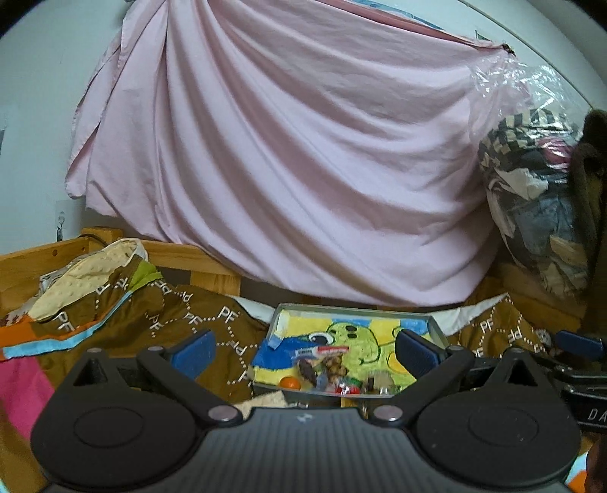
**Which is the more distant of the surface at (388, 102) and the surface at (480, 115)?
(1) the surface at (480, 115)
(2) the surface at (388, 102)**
2

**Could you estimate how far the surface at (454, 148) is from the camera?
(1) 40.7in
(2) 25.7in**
2

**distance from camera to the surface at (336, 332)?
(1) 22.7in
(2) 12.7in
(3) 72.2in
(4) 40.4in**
1

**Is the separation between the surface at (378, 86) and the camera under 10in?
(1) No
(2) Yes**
1

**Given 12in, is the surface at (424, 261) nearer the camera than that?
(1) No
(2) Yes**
1

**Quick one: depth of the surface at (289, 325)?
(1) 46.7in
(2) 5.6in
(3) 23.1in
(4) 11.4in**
3

